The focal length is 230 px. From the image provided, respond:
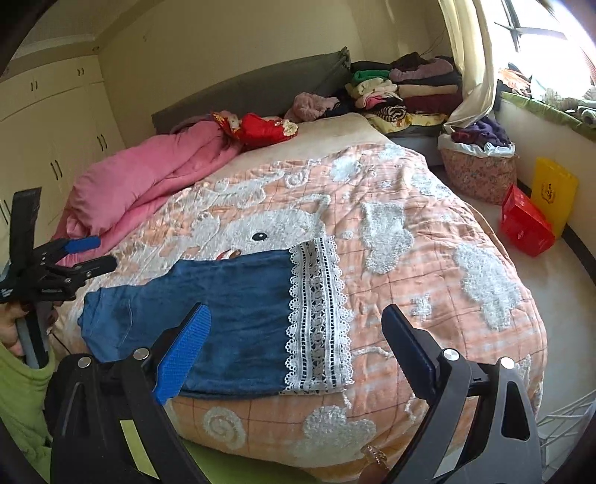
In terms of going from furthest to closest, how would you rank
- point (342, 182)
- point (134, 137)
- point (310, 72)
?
1. point (134, 137)
2. point (310, 72)
3. point (342, 182)

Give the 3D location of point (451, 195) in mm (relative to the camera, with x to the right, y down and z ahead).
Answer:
(325, -104, 388)

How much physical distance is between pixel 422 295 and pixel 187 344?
0.849ft

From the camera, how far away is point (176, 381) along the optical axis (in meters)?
0.069

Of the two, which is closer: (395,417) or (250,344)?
(395,417)

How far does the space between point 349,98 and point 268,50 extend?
98.5 centimetres

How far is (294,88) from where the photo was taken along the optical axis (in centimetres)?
170.0

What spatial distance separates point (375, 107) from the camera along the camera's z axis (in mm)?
1358

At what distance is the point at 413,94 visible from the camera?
121.8 cm

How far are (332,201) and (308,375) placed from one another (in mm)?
350

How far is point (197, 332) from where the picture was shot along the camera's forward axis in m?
0.097

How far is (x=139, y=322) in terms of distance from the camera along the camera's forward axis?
1.036 ft

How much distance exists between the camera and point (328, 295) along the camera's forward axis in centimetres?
26.4

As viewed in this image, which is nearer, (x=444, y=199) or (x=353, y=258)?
(x=353, y=258)

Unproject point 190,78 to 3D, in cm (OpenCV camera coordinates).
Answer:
(-112.1, -178.4, 177.8)

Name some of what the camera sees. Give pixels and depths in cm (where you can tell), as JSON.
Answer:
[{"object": "basket", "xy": [481, 171], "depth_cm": 94.2}, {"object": "red box", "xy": [525, 223]}, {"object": "yellow bag", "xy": [555, 194]}, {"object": "pink quilt", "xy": [149, 186], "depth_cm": 70.1}]

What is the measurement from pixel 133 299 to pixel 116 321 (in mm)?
65

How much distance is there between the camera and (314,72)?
5.329 ft
